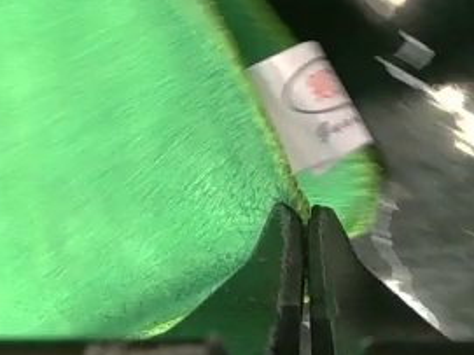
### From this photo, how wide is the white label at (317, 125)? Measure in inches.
0.8 in

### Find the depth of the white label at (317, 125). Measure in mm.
166 mm

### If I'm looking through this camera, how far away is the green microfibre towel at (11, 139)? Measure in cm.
22.2 cm

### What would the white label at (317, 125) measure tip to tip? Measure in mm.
29 mm

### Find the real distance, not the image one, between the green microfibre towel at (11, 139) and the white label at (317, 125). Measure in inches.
4.5 in

